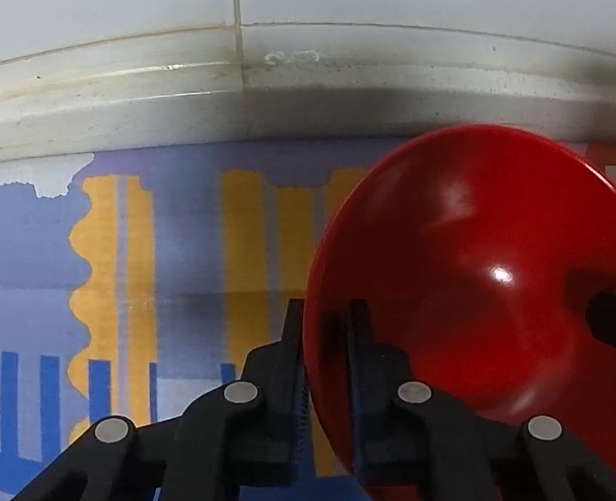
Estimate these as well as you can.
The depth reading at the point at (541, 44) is 145 mm.
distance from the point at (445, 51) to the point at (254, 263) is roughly 113 mm
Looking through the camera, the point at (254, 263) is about 161 mm away.
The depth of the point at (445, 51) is 149 mm.
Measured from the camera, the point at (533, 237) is 139 mm away.
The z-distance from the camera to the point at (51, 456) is 132 mm.
